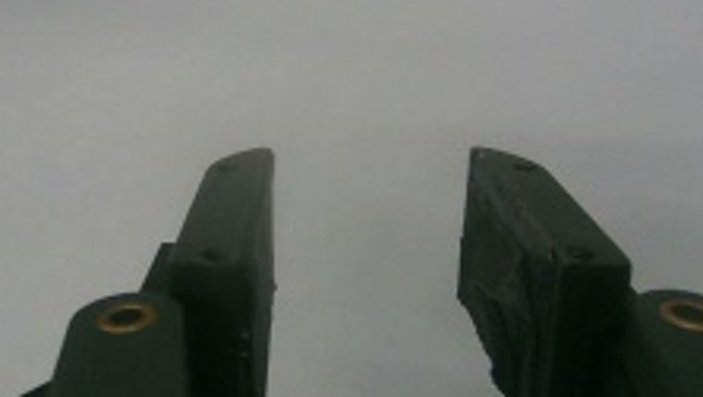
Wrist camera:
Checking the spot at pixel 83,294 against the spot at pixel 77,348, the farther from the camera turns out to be the spot at pixel 83,294.
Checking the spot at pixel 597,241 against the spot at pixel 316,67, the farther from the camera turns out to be the spot at pixel 316,67.
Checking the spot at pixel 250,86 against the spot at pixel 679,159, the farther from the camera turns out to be the spot at pixel 250,86.
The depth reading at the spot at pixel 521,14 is 20.2 cm.
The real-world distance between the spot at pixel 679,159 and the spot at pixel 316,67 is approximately 10.1 cm.
